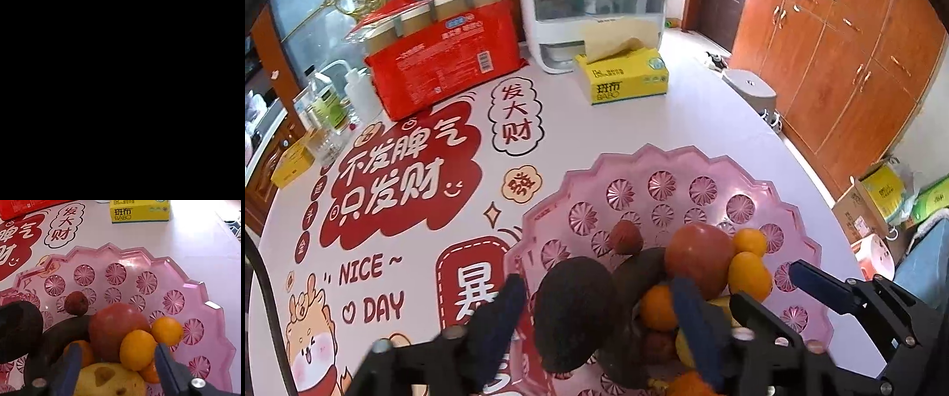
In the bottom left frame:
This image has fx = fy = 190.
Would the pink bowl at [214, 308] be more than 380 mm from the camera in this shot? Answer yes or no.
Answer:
no
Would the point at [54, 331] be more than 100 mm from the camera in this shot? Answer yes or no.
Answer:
yes
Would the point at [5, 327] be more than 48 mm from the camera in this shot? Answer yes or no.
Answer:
yes
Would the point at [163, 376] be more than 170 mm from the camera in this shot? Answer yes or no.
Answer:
no
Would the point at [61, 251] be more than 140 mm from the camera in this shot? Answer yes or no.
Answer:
yes
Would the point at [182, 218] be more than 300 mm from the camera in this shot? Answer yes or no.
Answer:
yes
